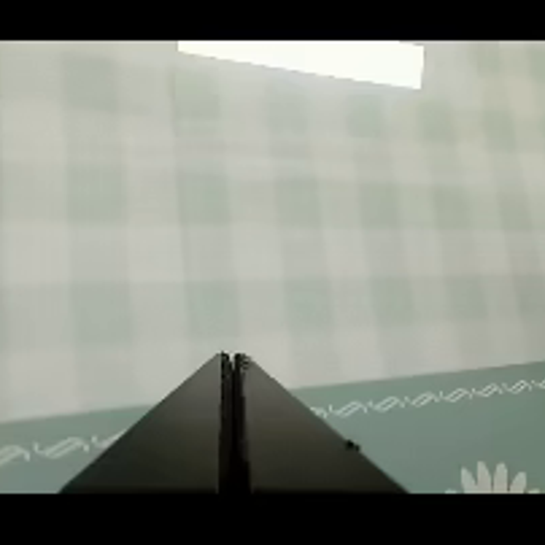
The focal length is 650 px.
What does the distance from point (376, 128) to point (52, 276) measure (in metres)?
0.30

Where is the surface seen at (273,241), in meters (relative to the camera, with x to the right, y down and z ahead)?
(0.001, -0.023, 0.480)

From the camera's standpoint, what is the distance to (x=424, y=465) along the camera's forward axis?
0.49 m

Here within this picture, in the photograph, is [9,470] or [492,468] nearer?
[9,470]

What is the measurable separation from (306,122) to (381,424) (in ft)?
0.79

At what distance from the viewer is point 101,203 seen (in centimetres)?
42.6

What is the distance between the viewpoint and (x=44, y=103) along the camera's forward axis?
0.42m

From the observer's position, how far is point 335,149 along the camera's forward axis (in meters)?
0.53

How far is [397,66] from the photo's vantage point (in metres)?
0.58

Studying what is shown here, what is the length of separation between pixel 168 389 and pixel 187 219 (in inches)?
4.67

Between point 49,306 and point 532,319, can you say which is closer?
point 49,306

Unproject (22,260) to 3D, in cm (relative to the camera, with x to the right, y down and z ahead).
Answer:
(-15.4, -0.8, 39.3)

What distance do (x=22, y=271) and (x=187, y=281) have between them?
107mm

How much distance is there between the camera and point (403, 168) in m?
0.56

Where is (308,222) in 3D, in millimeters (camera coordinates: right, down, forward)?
(28, -38, 498)

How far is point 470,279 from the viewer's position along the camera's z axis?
1.833 ft

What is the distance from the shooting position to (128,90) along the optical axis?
17.84 inches

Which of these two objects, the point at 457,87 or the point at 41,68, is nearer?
the point at 41,68

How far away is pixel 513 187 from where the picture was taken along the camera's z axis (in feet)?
2.01

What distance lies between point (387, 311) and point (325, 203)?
0.10 metres

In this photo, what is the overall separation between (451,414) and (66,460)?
11.67 inches
